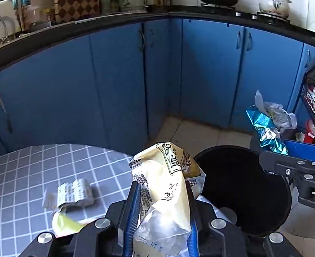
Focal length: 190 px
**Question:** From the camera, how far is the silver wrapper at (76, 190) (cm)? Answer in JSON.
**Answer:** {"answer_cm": 21.0}

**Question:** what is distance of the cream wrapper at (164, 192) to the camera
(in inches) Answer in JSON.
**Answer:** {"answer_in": 3.7}

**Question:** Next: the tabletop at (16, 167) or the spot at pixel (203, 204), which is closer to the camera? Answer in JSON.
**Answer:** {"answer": "spot at pixel (203, 204)"}

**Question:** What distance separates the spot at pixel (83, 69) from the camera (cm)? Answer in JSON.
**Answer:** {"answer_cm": 55.4}

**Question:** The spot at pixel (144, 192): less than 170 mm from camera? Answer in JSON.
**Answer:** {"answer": true}

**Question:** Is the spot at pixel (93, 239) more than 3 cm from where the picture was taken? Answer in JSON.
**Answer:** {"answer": true}

